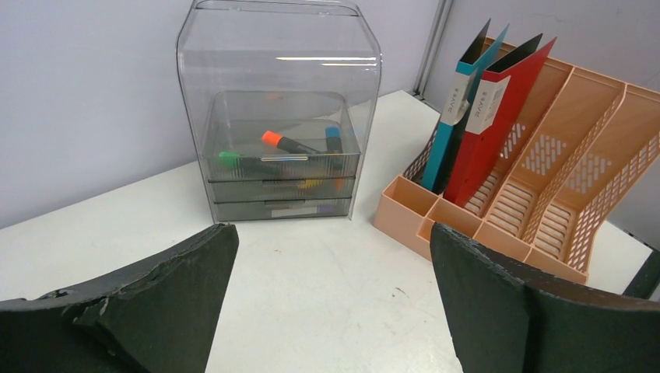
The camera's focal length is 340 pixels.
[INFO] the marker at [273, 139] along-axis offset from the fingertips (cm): 30
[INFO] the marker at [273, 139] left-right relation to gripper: left
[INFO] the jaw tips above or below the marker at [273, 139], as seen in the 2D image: below
